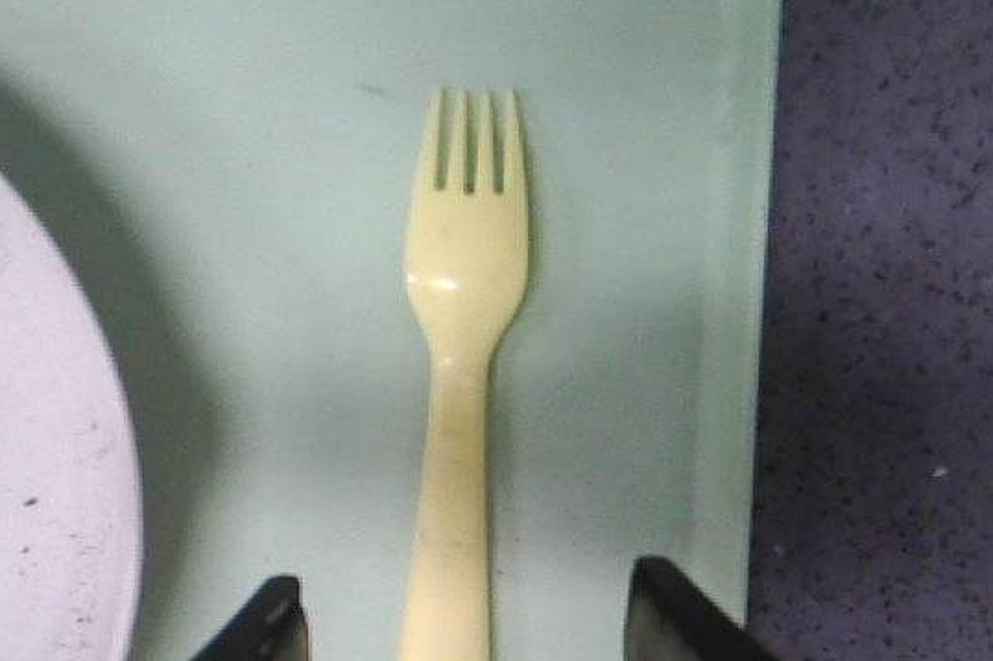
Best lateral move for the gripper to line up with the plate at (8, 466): left.
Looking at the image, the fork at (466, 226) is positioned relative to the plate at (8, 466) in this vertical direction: up.
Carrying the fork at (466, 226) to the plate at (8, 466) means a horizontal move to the left in the frame.
